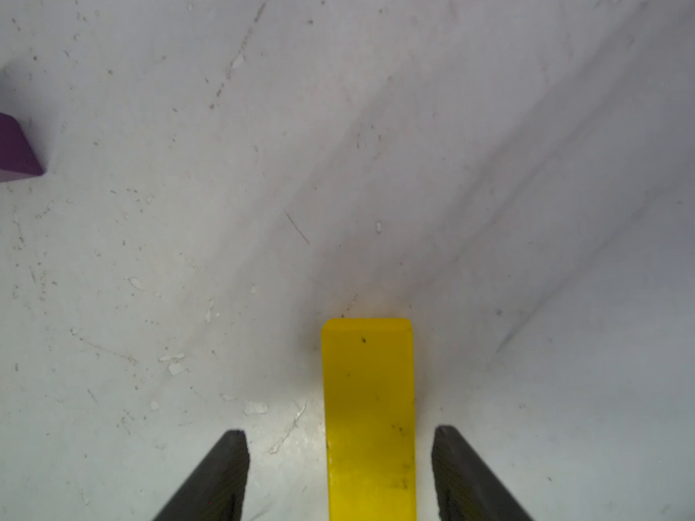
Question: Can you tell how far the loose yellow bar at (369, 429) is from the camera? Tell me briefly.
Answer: From the lens, the loose yellow bar at (369, 429) is about 11.1 centimeters away.

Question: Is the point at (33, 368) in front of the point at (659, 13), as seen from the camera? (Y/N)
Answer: N

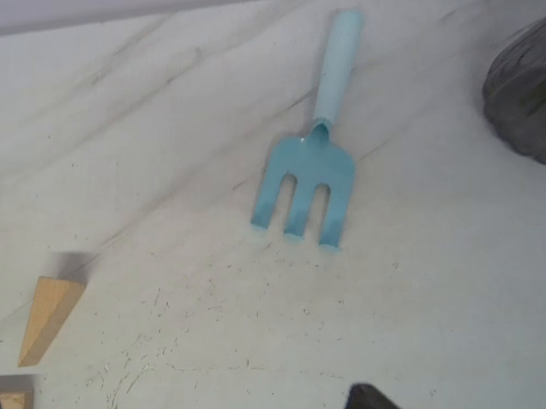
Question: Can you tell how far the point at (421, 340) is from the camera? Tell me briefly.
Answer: From the lens, the point at (421, 340) is about 29.2 centimeters away.

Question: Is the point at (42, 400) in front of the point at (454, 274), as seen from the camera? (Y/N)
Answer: Y

